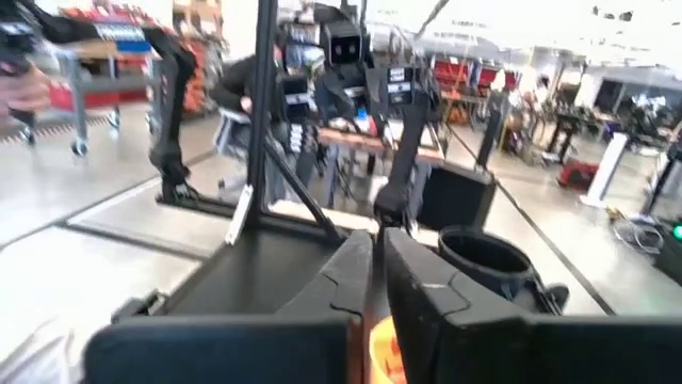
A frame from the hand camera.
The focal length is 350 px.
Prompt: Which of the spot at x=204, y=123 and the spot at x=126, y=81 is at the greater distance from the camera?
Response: the spot at x=204, y=123

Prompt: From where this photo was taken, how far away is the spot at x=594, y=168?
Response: 428 cm

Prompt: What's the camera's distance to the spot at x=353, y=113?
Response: 47 cm

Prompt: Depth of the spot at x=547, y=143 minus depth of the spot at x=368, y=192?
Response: 170 cm

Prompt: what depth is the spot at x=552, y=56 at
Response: 453 cm

